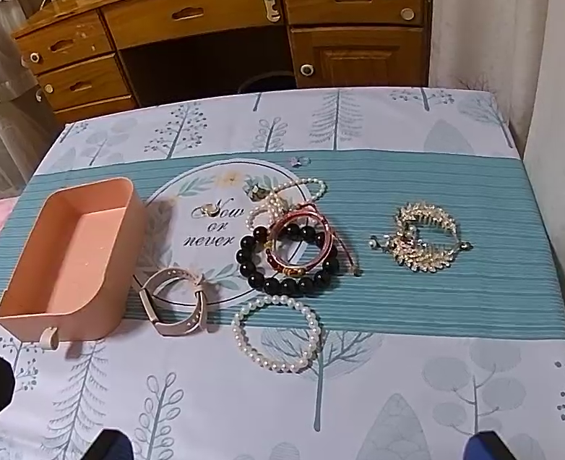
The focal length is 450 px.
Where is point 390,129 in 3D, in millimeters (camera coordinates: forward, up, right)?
(519, 125, 129)

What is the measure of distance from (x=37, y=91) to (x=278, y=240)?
4.425 feet

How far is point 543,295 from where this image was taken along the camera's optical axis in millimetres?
340

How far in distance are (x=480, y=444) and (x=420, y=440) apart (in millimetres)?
218

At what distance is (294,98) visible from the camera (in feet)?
1.949

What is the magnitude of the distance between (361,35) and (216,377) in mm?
952

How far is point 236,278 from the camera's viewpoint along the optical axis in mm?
406

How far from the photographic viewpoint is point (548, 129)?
1.244ft

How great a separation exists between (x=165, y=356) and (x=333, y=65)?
37.39 inches

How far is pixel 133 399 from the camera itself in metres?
0.340

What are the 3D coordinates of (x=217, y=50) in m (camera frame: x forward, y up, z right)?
(1.464, 0.638, -0.229)

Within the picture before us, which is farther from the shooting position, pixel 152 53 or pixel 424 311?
pixel 152 53

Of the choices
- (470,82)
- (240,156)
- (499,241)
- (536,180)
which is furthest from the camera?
(470,82)

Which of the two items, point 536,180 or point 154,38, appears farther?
point 154,38

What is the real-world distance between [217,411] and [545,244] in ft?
1.108

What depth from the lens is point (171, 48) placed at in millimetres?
1374

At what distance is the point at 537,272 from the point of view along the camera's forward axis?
1.169ft

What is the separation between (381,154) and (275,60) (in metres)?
1.066

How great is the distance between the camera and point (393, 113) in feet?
1.770

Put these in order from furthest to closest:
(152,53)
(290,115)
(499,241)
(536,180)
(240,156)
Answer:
1. (152,53)
2. (290,115)
3. (240,156)
4. (536,180)
5. (499,241)

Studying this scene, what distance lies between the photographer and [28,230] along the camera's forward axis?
520 millimetres

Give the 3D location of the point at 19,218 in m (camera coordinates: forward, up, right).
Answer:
(0.542, 0.030, -0.365)

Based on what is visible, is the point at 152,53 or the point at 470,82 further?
the point at 152,53
